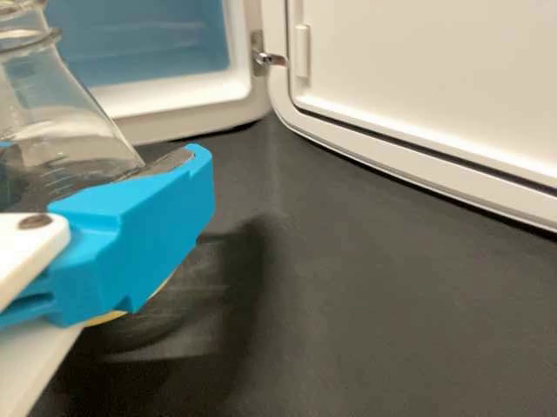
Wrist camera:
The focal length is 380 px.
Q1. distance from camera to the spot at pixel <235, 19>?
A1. Approximately 33.1 centimetres

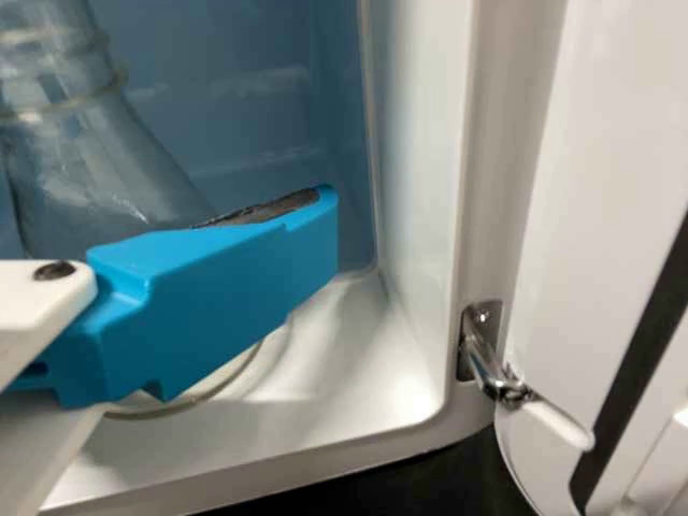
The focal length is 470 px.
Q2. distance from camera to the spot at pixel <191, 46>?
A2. Approximately 26.5 centimetres

